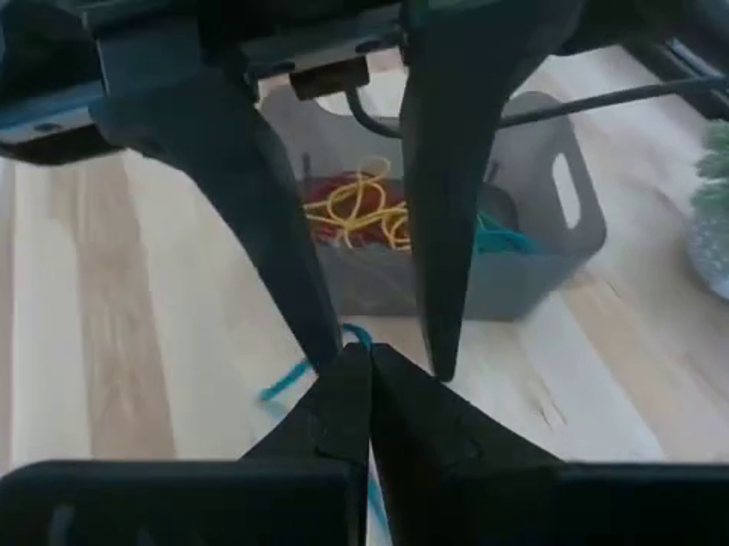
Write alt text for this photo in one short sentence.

A robot gripper picks up a blue cord near a grey bin on a wooden surface.

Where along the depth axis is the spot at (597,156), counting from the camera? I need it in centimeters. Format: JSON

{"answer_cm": 42.6}

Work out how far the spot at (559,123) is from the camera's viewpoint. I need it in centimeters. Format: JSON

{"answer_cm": 32.9}

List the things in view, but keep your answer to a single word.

Cords

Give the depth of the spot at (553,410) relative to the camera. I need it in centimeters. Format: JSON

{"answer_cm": 30.1}

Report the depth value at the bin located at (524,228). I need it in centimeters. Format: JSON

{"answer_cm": 37.4}

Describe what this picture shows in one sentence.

Dark gripper fingers hold a blue cord above a wooden surface, with a grey bin of yellow, red and teal cords behind them.

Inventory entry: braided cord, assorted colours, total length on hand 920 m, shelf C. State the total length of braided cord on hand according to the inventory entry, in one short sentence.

The total length on hand is 920 m.

